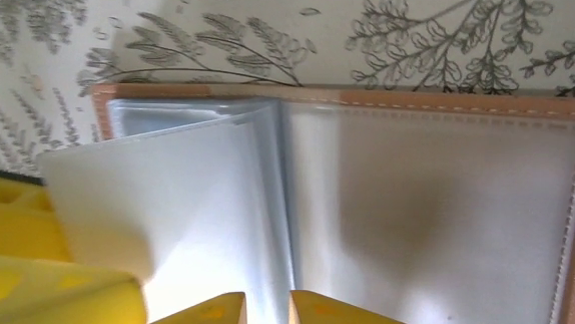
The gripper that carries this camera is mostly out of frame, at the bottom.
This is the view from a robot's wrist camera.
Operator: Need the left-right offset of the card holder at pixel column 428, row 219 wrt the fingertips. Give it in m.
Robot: 0.038 right
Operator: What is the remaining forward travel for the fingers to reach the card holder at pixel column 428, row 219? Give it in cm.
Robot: 0.9
